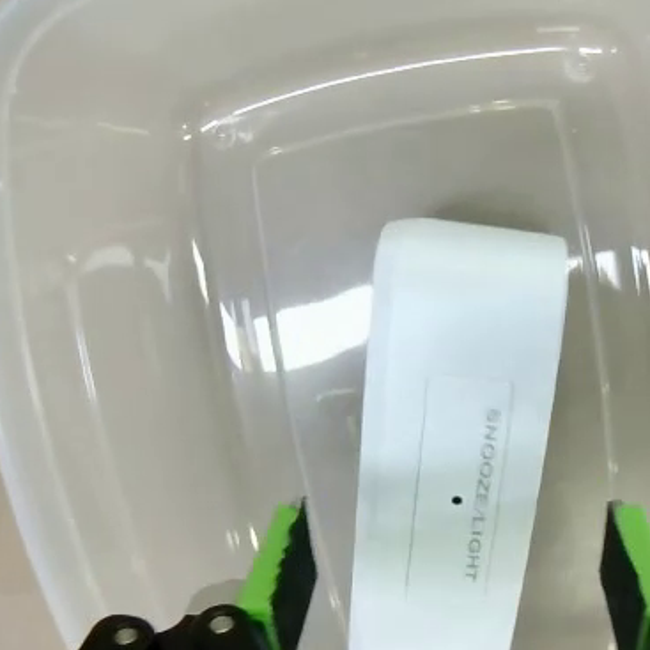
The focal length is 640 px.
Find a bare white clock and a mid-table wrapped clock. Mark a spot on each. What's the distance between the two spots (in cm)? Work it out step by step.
Bare white clock: pixel (461, 473), depth ≈ 15.8 cm
Mid-table wrapped clock: pixel (459, 438), depth ≈ 15.6 cm
Difference in the image plane ≈ 0.9 cm
Depth difference = 15.8 - 15.6 = 0.2 cm
Distance = √(difference in the image plane² + depth difference²) = √(0.9² + 0.2²) = 0.9 cm
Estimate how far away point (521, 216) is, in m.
0.216
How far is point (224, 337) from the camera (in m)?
0.238
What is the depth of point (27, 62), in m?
0.132
